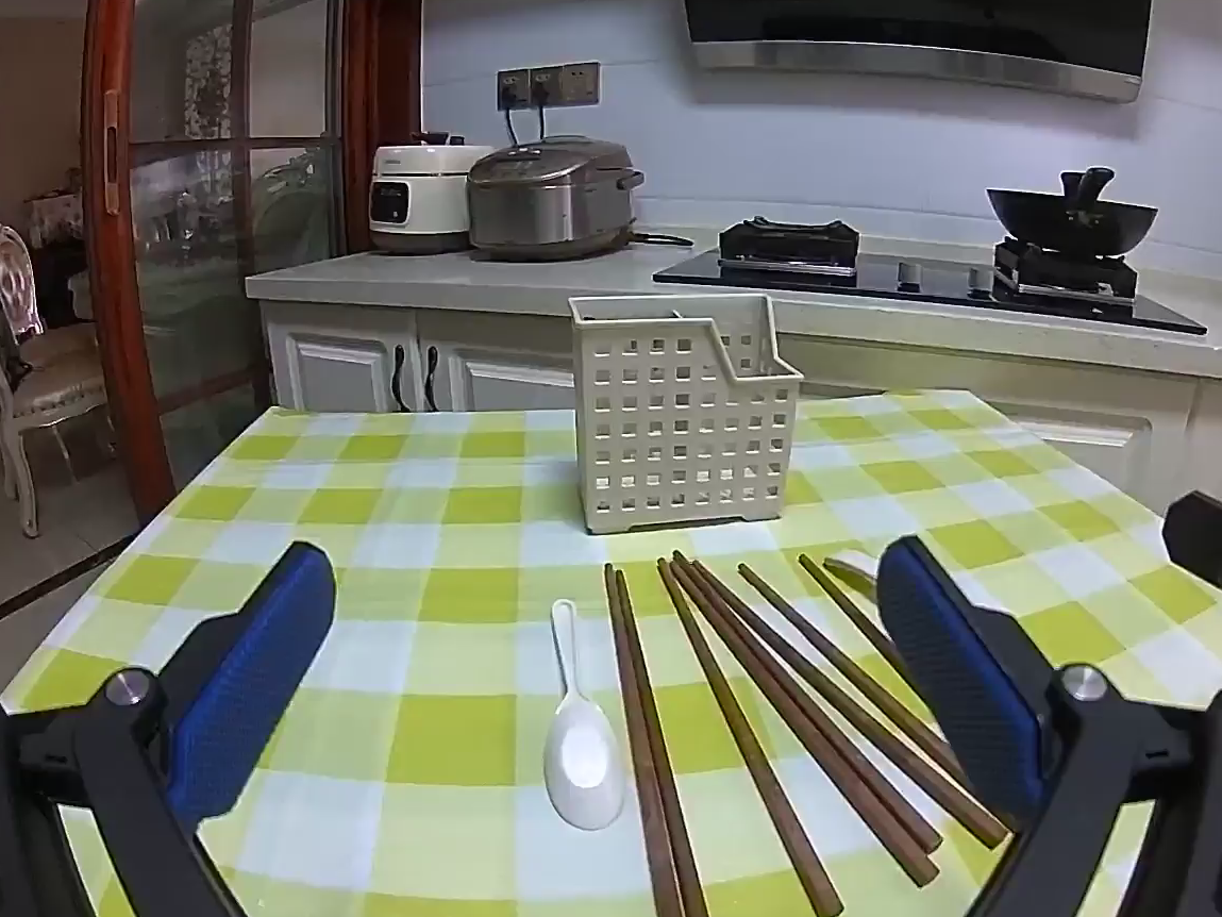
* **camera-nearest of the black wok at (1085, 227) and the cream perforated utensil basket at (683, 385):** The cream perforated utensil basket
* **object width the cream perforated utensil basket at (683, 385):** 0.15 m
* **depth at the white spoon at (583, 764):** 0.23 m
